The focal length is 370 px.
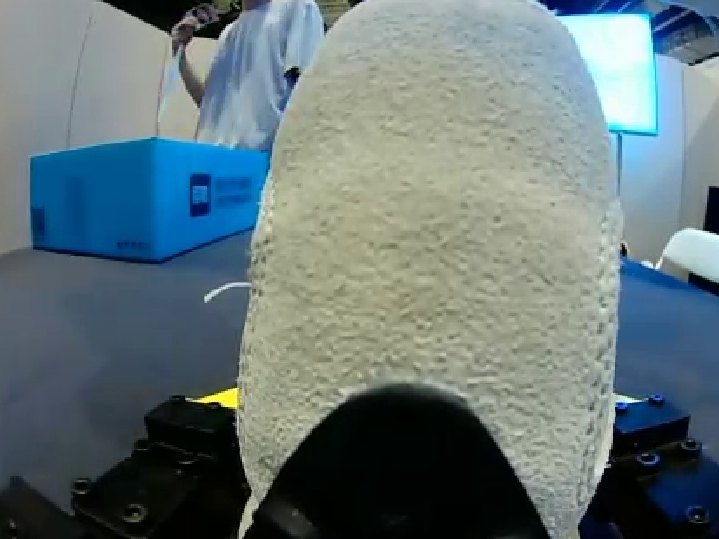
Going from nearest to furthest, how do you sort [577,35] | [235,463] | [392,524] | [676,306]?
[392,524] → [235,463] → [676,306] → [577,35]

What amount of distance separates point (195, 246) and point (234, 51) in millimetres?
775

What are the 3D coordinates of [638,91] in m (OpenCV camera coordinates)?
(1.262, -0.822, 1.188)

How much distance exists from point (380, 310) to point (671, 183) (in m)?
2.637

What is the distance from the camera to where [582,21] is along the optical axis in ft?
4.257

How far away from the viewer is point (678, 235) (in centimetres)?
94.4

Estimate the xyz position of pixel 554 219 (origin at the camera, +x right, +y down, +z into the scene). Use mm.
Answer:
(27, -7, 47)

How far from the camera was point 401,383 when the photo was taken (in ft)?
0.151

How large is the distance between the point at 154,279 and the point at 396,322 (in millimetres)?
351

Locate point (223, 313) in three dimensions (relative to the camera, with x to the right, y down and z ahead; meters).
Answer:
(-0.100, 0.033, 0.257)

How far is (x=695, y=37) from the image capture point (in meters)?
1.982

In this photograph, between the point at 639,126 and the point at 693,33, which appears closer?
the point at 639,126

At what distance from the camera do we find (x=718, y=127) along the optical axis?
1.528 m

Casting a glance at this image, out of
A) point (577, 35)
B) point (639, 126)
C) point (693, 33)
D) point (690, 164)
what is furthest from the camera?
point (693, 33)

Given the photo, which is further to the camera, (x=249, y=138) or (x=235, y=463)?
(x=249, y=138)

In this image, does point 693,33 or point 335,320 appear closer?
point 335,320

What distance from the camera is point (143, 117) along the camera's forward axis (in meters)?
1.988

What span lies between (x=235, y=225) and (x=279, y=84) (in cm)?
55.7

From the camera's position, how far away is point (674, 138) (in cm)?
161.9

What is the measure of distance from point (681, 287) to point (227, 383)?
18.12 inches

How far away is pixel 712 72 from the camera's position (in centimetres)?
145.8

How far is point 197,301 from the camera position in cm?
27.8

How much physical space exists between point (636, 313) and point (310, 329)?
1.032 ft
